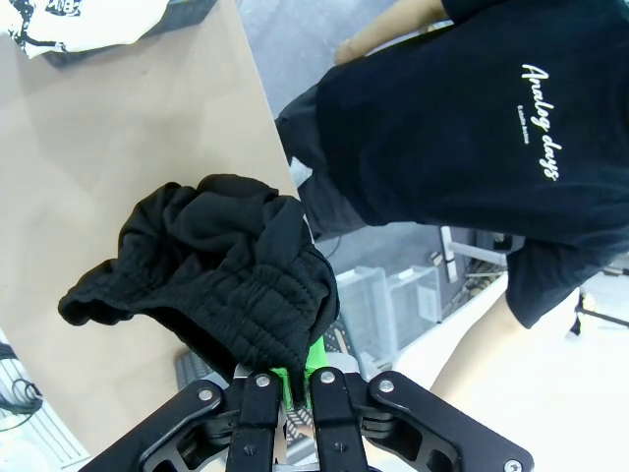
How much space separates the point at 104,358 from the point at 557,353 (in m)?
2.33

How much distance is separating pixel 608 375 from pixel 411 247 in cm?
146.1

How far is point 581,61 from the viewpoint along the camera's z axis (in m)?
0.29

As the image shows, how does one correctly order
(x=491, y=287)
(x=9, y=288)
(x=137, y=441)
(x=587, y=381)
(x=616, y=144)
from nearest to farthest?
1. (x=137, y=441)
2. (x=616, y=144)
3. (x=9, y=288)
4. (x=491, y=287)
5. (x=587, y=381)

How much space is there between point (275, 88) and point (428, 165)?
1.17 meters

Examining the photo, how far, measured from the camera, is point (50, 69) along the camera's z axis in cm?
41.1

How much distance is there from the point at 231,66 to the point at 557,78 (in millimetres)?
503

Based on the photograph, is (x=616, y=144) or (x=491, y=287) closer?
(x=616, y=144)

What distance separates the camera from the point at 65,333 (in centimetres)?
48.5

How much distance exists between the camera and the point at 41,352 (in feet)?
1.52

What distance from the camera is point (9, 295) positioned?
429 mm

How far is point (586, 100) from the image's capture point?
30.1 cm

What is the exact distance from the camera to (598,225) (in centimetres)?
36.2

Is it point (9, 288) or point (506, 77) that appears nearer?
point (506, 77)

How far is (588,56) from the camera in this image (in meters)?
0.28

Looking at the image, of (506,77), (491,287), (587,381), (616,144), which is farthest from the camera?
(587,381)

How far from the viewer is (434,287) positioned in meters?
1.93

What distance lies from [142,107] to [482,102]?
0.51m

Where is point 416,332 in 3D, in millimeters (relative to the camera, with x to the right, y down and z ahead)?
(614, 541, 2100)

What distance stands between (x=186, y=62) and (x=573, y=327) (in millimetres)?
2383

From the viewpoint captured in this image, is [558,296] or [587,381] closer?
[558,296]

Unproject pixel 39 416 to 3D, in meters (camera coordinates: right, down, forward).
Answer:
(-0.628, 0.391, 0.571)

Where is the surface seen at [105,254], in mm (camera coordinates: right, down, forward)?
(-335, 16, 507)
